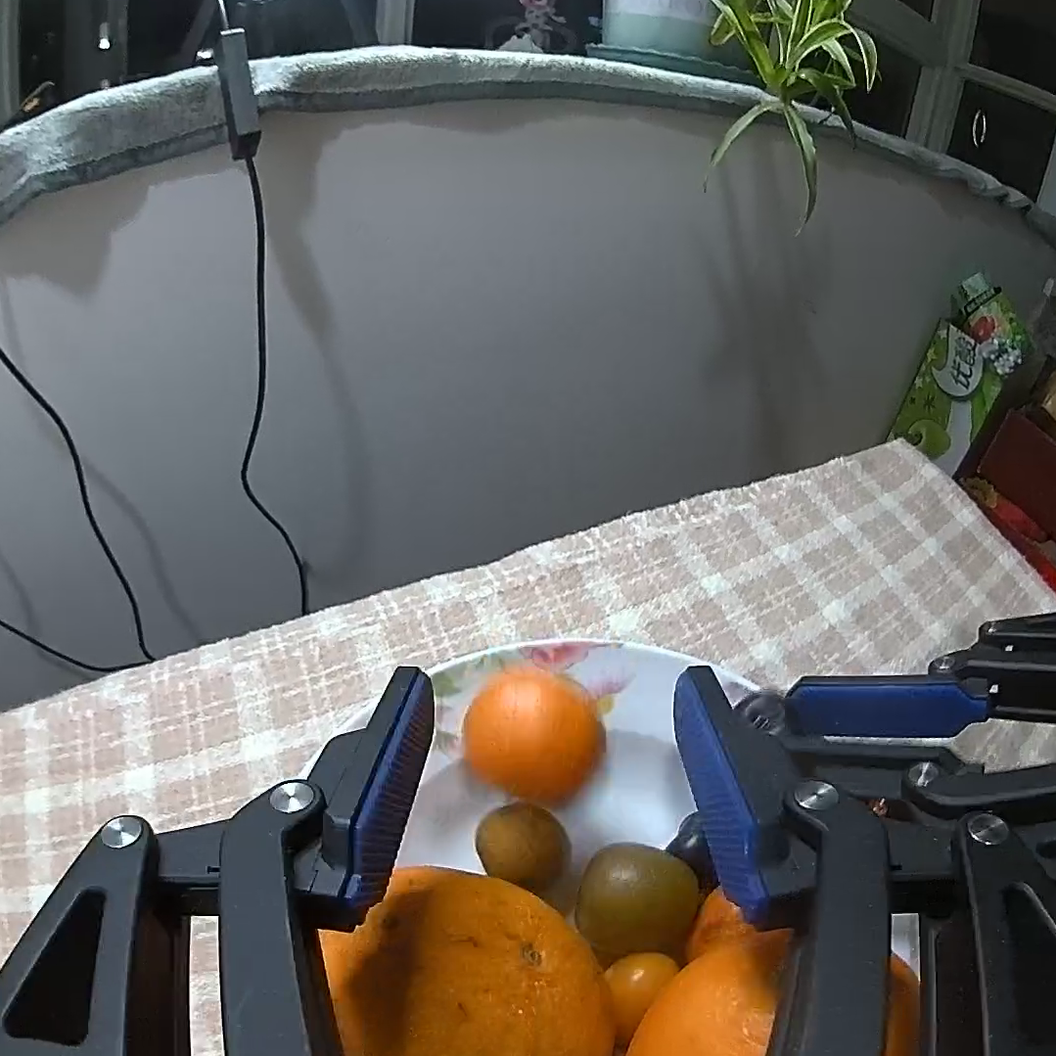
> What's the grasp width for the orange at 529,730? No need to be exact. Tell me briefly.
Somewhere near 39mm.
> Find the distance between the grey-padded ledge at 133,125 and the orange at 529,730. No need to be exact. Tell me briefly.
311mm or so.
